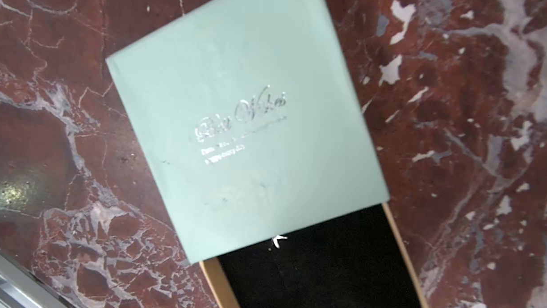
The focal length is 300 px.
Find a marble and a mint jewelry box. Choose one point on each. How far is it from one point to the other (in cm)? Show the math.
Marble: at (524, 18), depth ≈ 13.1 cm
Mint jewelry box: at (235, 87), depth ≈ 11.9 cm
Offset in the image plane ≈ 12.8 cm
Depth offset = 13.1 − 11.9 = 1.2 cm
Straight-line distance = √(offset in the image plane² + depth offset²) = √(12.8² + 1.2²) = 12.9 cm
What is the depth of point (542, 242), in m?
0.147
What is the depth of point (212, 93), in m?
0.121
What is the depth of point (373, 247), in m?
0.139
